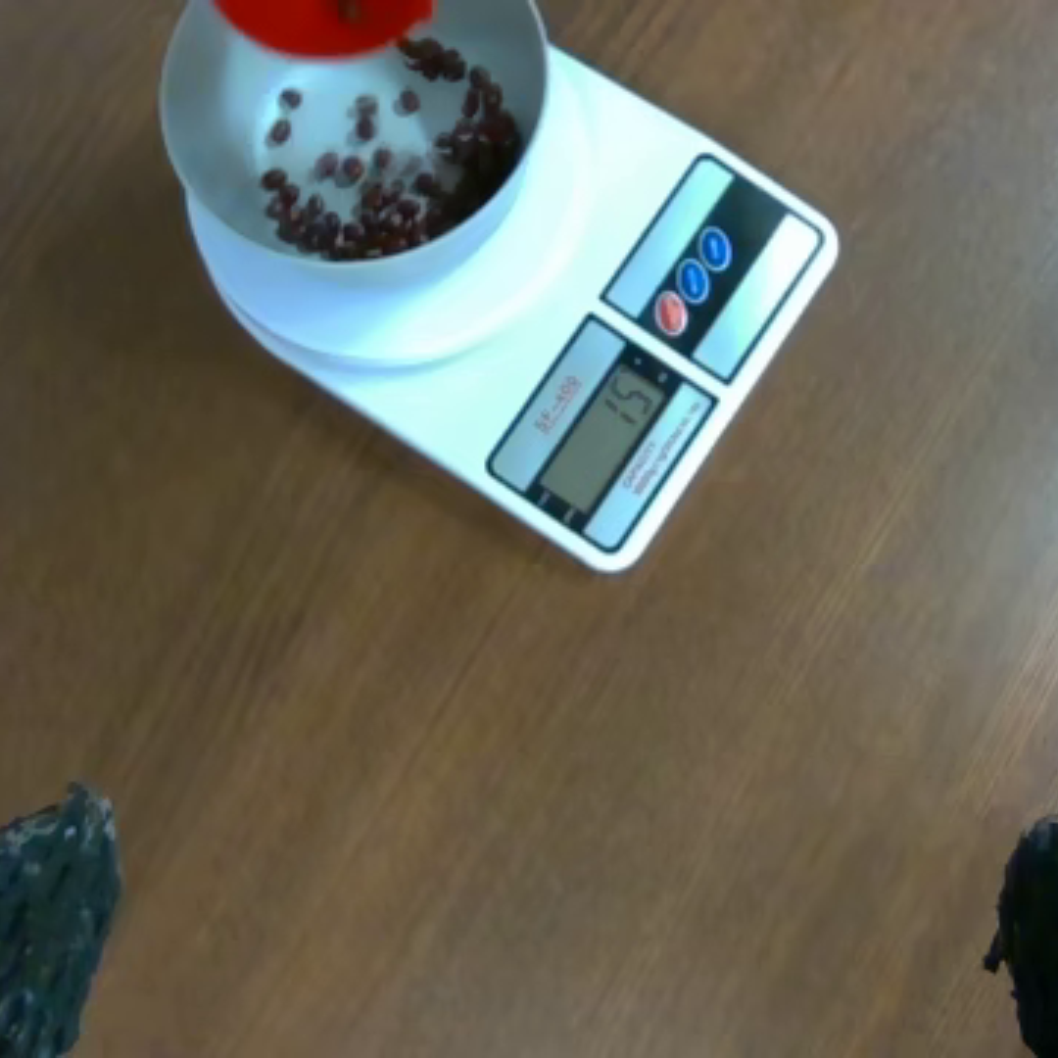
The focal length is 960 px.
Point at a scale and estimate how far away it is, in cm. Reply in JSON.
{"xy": [556, 365], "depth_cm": 33.6}
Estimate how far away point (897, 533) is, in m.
0.343
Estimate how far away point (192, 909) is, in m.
0.334
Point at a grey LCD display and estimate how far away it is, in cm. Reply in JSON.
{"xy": [621, 412], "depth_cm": 33.6}
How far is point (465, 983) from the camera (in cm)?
32.6
